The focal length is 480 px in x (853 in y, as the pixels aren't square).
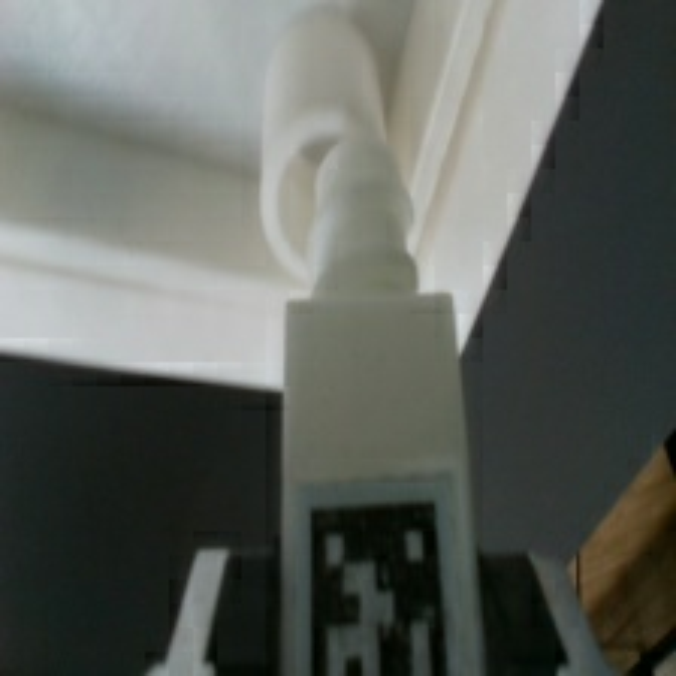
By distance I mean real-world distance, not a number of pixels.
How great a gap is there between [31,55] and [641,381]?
236 millimetres

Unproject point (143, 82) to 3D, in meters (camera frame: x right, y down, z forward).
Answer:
(-0.054, -0.038, 0.130)

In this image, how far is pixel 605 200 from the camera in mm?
165

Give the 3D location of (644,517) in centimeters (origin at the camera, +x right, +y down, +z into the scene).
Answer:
(106.4, 36.7, 168.8)

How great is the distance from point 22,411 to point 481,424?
0.191m

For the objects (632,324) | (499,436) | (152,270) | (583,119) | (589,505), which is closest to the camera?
(152,270)

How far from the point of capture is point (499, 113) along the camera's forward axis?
0.366 feet

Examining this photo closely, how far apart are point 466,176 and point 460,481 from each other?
58 mm

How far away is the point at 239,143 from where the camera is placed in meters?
0.140

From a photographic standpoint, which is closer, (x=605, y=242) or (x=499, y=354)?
(x=605, y=242)

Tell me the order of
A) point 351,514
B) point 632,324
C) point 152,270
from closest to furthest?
1. point 351,514
2. point 152,270
3. point 632,324

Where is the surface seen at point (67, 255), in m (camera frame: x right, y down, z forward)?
(-0.069, -0.011, 0.120)

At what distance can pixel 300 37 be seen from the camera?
0.404ft

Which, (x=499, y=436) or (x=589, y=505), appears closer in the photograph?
(x=499, y=436)

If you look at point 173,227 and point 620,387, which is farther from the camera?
point 620,387

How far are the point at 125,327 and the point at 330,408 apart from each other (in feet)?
0.262

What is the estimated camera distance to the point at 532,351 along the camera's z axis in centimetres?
19.7

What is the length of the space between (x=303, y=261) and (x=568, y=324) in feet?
0.396

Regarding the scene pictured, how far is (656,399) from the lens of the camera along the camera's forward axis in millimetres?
219

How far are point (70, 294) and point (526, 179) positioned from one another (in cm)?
11.8

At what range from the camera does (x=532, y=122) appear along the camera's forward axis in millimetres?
113

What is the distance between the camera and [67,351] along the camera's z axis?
0.132 meters

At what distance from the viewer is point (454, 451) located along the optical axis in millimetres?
75
